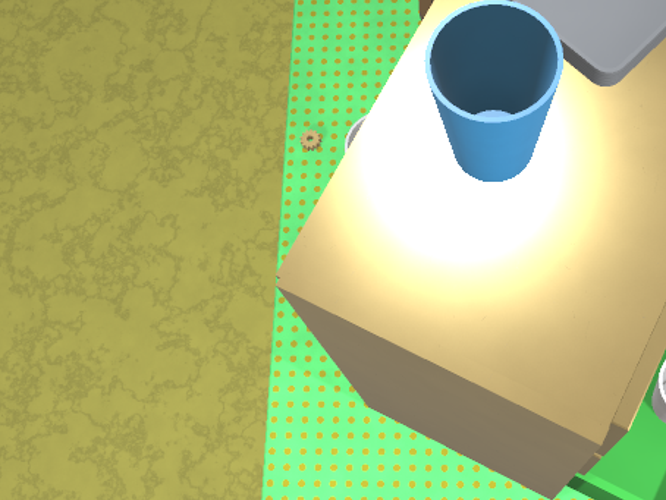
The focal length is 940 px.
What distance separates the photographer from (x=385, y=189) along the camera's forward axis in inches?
23.37

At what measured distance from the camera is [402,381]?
69.5 centimetres

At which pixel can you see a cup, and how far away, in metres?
(493,81), 0.567 metres

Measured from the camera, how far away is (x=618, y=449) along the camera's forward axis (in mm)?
942

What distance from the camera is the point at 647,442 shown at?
3.081ft

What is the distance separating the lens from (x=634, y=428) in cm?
94.6

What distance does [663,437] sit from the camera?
0.938 metres

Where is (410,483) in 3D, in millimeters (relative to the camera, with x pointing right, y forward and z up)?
(80, 980, -244)

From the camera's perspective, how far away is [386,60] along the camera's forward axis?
1.145 metres

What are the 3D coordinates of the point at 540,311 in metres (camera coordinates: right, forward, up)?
(0.123, 0.553, -0.037)

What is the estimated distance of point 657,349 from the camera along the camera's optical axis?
0.547 meters
